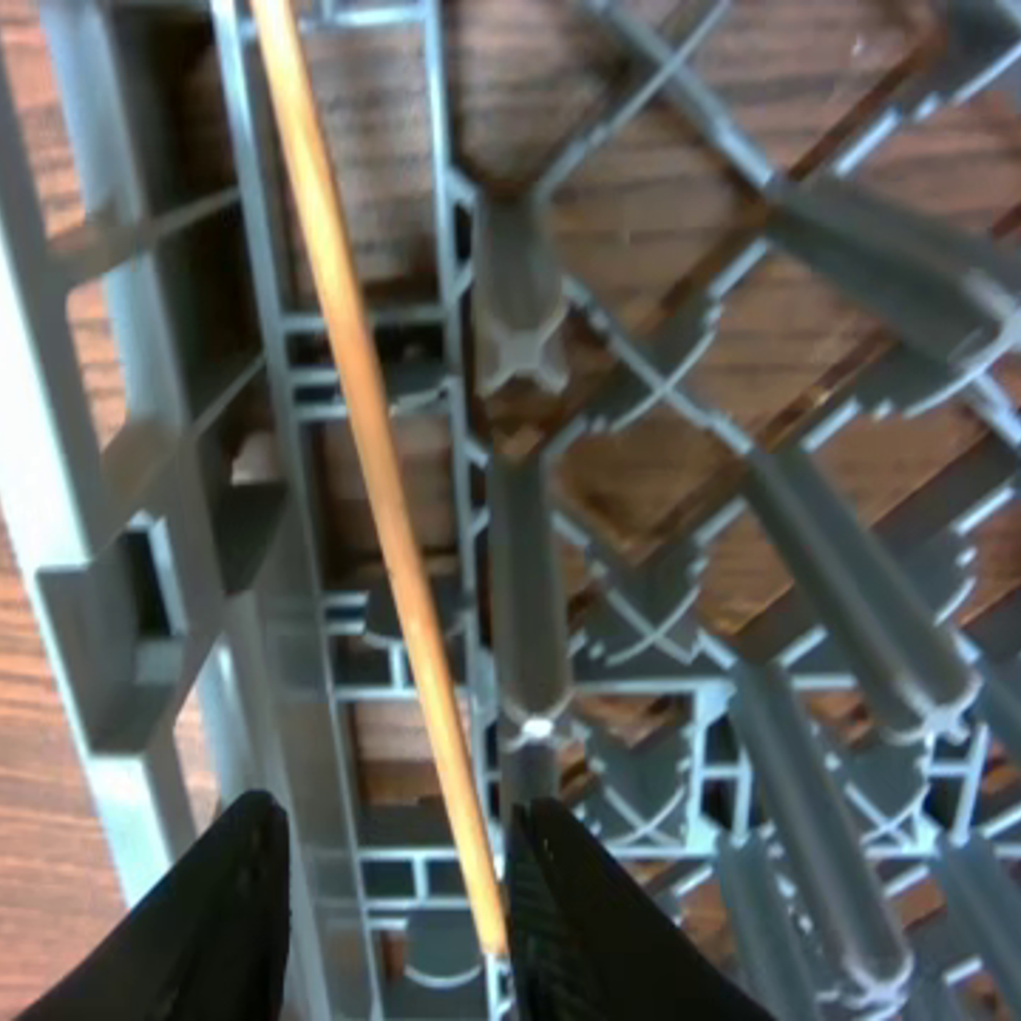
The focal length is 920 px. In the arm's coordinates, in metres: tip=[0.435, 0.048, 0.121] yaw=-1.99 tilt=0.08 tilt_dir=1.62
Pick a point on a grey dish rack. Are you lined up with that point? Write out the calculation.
Grey dish rack: pixel (103, 614)
Spot straight below the gripper: (434, 426)
Gap right in the image ~ -0.043 m
Gap up in the image ~ 0.004 m
Image right, in the arm's axes = (cos(yaw), sin(yaw)) = (cos(-1.99), sin(-1.99)) = (-0.407, -0.913)
Image up, in the arm's axes = (-sin(yaw), cos(yaw)) = (0.913, -0.407)
Move = gap right * image right + gap up * image up = -0.043 * (-0.407, -0.913) + 0.004 * (0.913, -0.407) = (0.021, 0.038) m
Target = tip + move = (0.435, 0.048) + (0.021, 0.038) = (0.456, 0.086) m
Distance to move = sqrt(0.021**2 + 0.038**2) = 0.043 m
Lined up (within 0.02 m)? 0.043 >= 0.02, so no
